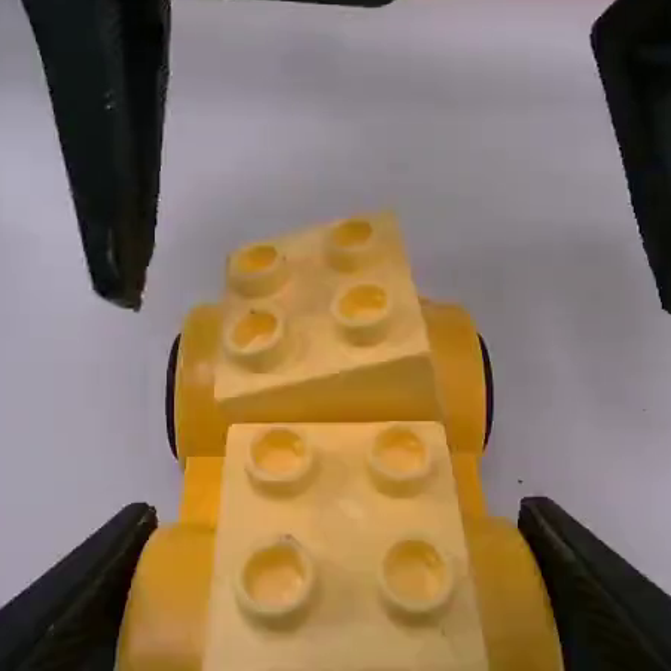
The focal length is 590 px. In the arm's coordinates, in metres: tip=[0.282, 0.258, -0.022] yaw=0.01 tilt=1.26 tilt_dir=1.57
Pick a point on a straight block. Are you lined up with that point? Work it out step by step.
Straight block: at (339, 528)
Where the gripper would land if lowered straight down: (345, 534)
Gap right in the image: about -0.001 m
Gap up in the image: about -0.010 m
Image right, in the arm's axes = (cos(yaw), sin(yaw)) = (cos(0.01), sin(0.01)) = (1.000, 0.010)
Image up, in the arm's axes = (-sin(yaw), cos(yaw)) = (-0.010, 1.000)
Move = gap right * image right + gap up * image up = -0.001 * (1.000, 0.010) + (-0.010) * (-0.010, 1.000) = (-0.001, -0.010) m
Target = tip + move = (0.282, 0.258) + (-0.001, -0.010) = (0.281, 0.248) m
Length of the move = sqrt((-0.001)^2 + (-0.010)^2) = 0.010 m
Lined up (within 0.02 m)? 0.010 < 0.02, so yes
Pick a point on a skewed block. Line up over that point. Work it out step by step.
Skewed block: at (323, 317)
Where the gripper would land if lowered straight down: (345, 534)
Gap right in the image: about -0.004 m
Gap up in the image: about 0.021 m
Image right, in the arm's axes = (cos(yaw), sin(yaw)) = (cos(0.01), sin(0.01)) = (1.000, 0.010)
Image up, in the arm's axes = (-sin(yaw), cos(yaw)) = (-0.010, 1.000)
Move = gap right * image right + gap up * image up = -0.004 * (1.000, 0.010) + 0.021 * (-0.010, 1.000) = (-0.004, 0.021) m
Target = tip + move = (0.282, 0.258) + (-0.004, 0.021) = (0.278, 0.279) m
Length of the move = sqrt((-0.004)^2 + 0.021^2) = 0.021 m
Lined up already (within 0.02 m)? 0.021 >= 0.02, so no
